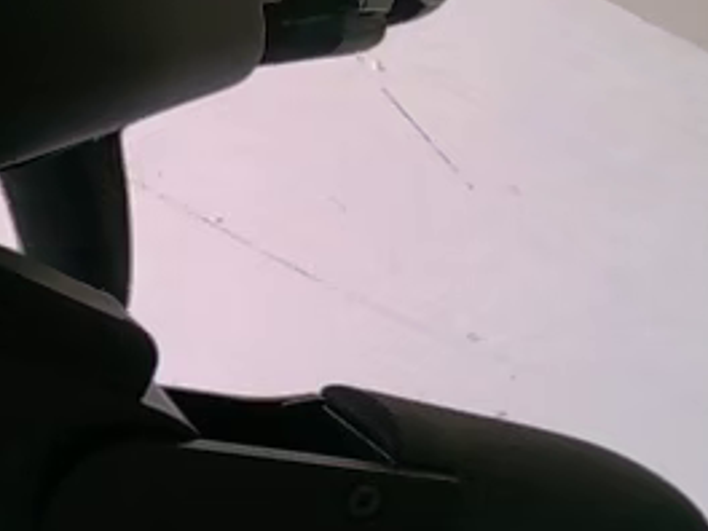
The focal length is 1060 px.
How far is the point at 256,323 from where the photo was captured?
0.31 metres

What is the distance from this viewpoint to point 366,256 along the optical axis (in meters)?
0.35

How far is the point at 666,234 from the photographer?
17.00 inches

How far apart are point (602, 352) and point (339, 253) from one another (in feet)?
0.30

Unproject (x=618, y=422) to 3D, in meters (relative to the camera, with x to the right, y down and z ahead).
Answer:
(0.079, 0.048, 0.333)

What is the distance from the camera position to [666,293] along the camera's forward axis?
0.40m

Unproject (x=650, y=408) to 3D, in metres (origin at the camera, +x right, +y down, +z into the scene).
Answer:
(0.091, 0.045, 0.345)

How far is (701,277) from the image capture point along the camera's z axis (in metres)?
0.42

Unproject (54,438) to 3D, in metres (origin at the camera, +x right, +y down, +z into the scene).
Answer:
(-0.024, 0.014, 0.081)

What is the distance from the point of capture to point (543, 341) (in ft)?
1.15

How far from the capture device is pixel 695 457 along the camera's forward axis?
1.097 ft

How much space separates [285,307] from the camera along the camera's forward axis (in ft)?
1.05

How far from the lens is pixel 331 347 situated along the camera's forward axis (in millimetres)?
314
